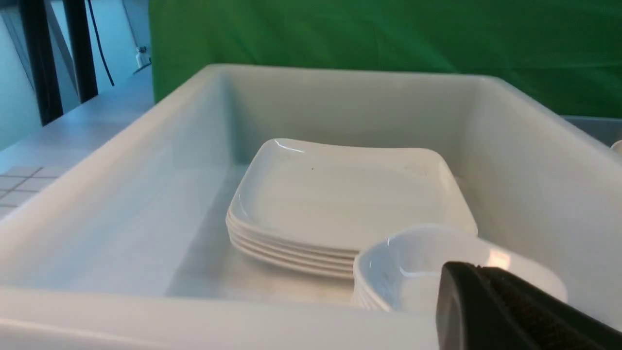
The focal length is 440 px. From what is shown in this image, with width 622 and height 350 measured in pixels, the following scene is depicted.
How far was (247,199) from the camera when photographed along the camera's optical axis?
47.7 cm

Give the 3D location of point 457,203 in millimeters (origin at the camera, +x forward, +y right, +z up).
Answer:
(490, 161, -26)

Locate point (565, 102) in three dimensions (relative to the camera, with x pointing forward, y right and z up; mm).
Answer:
(637, 365, 112)

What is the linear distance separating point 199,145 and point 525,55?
0.456 m

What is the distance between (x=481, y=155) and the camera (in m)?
0.579

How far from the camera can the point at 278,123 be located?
2.029 feet

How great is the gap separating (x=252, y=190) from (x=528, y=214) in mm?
293

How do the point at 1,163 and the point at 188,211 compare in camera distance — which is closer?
the point at 188,211

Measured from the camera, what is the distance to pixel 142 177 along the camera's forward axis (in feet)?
1.159

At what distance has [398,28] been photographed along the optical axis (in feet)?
1.948

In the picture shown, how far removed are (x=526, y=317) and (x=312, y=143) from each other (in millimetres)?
538

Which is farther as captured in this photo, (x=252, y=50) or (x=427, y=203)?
(x=252, y=50)

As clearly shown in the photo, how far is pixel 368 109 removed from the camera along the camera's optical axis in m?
0.607

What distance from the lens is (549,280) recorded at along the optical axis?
29.8cm

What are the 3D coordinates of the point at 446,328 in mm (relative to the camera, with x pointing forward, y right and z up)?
(107, 32, -36)

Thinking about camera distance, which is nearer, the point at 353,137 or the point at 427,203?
the point at 427,203

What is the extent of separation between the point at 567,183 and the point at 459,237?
11.8 cm

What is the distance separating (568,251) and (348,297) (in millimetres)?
191

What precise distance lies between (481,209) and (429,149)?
0.105m

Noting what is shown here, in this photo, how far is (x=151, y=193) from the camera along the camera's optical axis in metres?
0.370

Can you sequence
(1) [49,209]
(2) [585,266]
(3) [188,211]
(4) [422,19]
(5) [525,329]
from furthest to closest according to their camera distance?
(4) [422,19]
(3) [188,211]
(2) [585,266]
(1) [49,209]
(5) [525,329]

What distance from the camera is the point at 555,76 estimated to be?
62.2 centimetres

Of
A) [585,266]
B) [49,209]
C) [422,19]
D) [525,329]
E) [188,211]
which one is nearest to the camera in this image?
[525,329]
